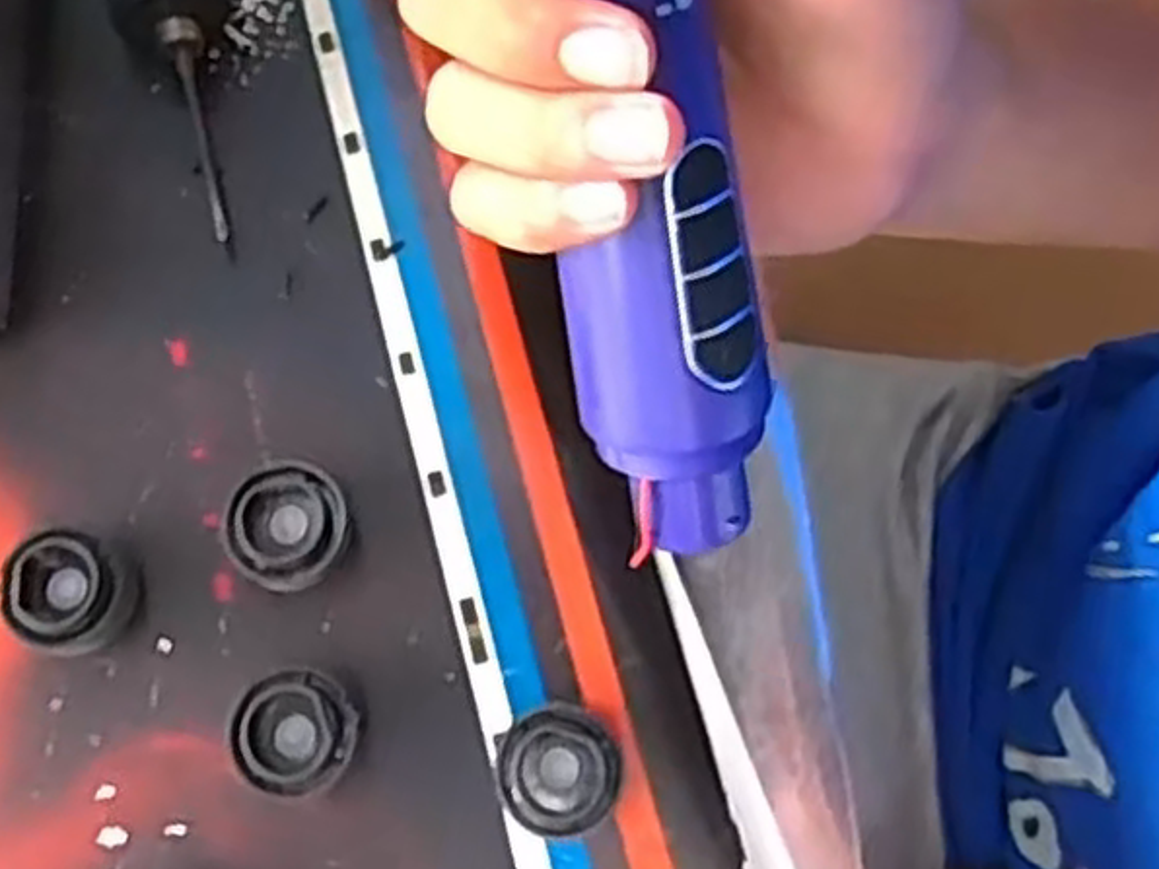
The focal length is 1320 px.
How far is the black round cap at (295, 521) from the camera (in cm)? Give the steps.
Edges: (285, 464), (285, 594)
True size ≈ 3.2 cm
Size in the image = 594 - 464 = 130 px
Depth = focal length × true size / size in the image = 1320 × 3.2 / 130 = 32.5 cm
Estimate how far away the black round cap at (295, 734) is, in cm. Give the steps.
Edges: (228, 734), (360, 734)
True size ≈ 3.1 cm
Size in the image = 360 - 228 = 132 px
Depth = focal length × true size / size in the image = 1320 × 3.1 / 132 = 31.0 cm
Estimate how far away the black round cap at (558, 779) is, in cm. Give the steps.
Edges: (556, 700), (556, 841)
True size ≈ 3.3 cm
Size in the image = 841 - 700 = 141 px
Depth = focal length × true size / size in the image = 1320 × 3.3 / 141 = 30.9 cm
